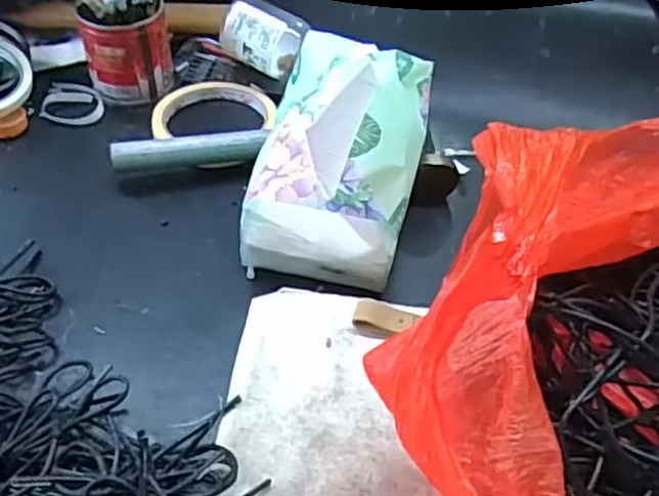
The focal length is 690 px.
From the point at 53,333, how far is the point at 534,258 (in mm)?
269

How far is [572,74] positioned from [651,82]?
0.198 ft

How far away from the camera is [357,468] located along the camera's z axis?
315 mm

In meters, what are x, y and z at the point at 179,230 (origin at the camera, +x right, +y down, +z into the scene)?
(-0.100, -0.012, 0.457)

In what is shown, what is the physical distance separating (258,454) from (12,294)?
0.610 feet

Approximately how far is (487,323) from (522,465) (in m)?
0.057

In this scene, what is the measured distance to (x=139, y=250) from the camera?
17.36 inches

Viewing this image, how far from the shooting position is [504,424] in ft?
0.851

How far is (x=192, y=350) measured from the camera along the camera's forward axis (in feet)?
1.273

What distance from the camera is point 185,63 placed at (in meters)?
0.571

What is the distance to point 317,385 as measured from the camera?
1.127 feet

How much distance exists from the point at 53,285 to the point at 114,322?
0.050 metres

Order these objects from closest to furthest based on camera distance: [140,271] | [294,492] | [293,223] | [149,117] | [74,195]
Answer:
1. [294,492]
2. [293,223]
3. [140,271]
4. [74,195]
5. [149,117]

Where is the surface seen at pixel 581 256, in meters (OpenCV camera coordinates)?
(0.120, 0.004, 0.327)

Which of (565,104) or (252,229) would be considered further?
(565,104)

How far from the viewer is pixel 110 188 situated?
479 millimetres

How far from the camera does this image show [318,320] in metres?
0.371

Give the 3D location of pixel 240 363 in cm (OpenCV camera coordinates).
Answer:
(-4.5, 5.9, 35.3)

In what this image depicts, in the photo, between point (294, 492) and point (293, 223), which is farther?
point (293, 223)

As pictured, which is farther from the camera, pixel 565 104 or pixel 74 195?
pixel 565 104

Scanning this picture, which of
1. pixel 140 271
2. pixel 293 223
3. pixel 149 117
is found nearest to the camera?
pixel 293 223

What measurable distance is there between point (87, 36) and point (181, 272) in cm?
20.6

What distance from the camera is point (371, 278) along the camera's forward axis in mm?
405
